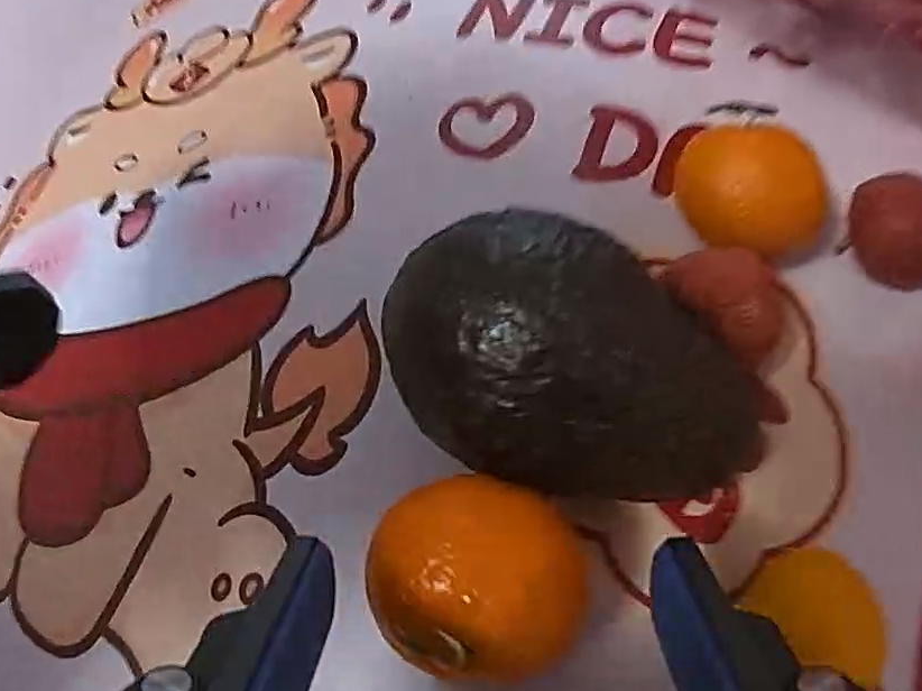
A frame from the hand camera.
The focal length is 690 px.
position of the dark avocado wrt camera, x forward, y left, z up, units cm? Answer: (12.4, -0.8, 0.4)
